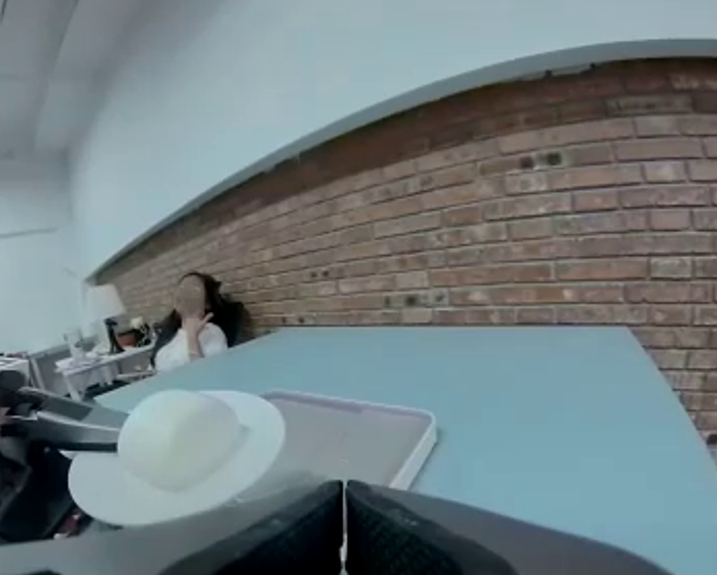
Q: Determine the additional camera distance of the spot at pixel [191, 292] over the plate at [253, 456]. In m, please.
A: About 1.197 metres
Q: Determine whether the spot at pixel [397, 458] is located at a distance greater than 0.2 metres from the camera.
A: Yep
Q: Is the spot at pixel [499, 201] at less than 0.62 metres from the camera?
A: Nope
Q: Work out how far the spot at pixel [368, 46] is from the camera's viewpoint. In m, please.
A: About 0.843 metres
